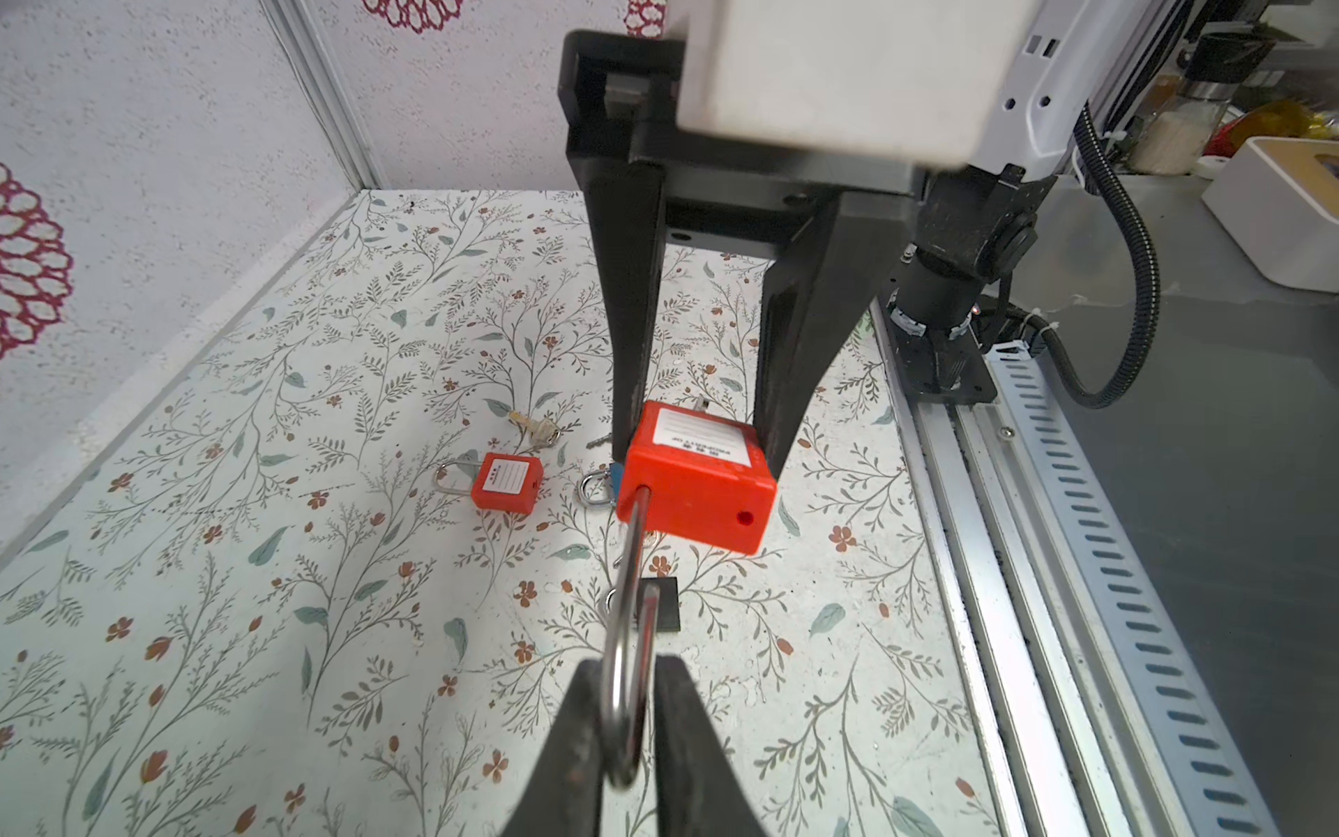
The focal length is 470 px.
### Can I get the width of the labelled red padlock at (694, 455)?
3.8 cm

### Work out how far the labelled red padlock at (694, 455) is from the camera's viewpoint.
12.1 cm

